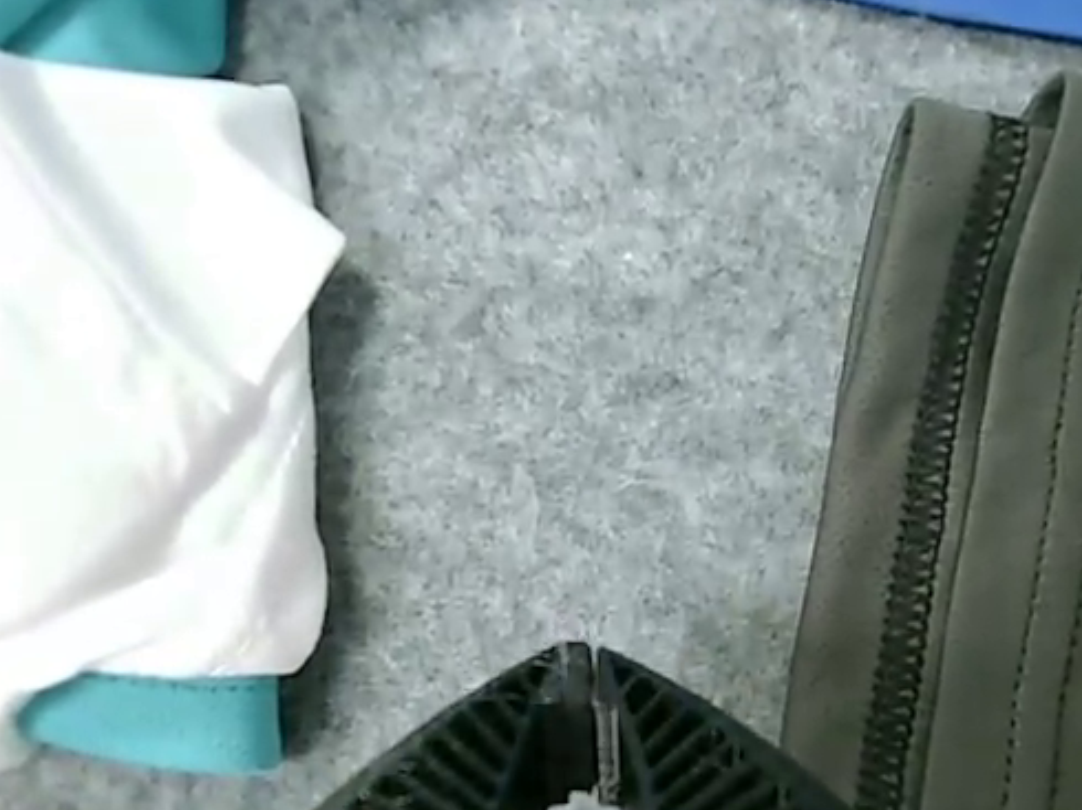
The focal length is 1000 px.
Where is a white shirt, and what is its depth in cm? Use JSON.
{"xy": [107, 365], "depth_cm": 13.0}
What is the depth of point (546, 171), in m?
0.165
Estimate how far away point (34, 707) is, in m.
0.135
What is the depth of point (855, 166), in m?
0.161
